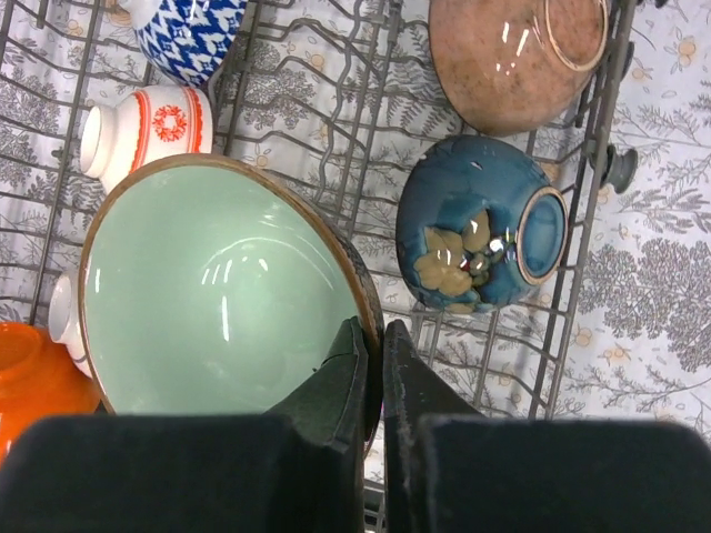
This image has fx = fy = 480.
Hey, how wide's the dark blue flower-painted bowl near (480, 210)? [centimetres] 11.0 centimetres, roughly.
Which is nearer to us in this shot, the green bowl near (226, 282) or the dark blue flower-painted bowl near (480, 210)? The green bowl.
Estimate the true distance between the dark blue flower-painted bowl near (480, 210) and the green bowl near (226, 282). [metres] Looks like 0.150 metres.
